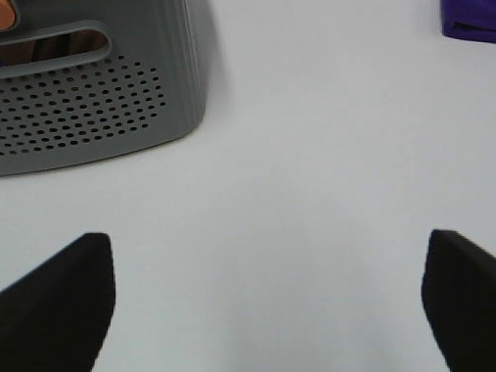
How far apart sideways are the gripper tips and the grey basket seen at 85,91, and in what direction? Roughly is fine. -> Left: 137 millimetres
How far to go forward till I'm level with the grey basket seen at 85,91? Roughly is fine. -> 263 millimetres
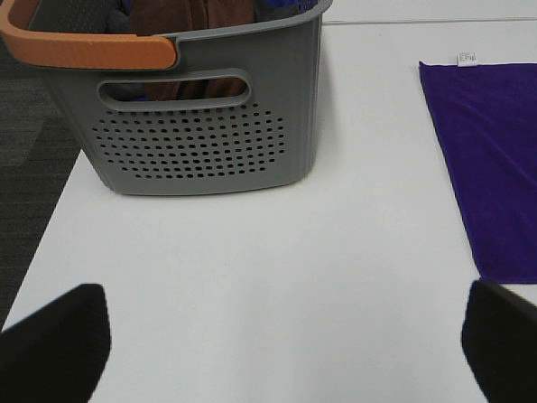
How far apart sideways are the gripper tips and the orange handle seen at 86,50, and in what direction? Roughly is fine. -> Left: 135 millimetres
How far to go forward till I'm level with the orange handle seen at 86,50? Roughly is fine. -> 226 millimetres
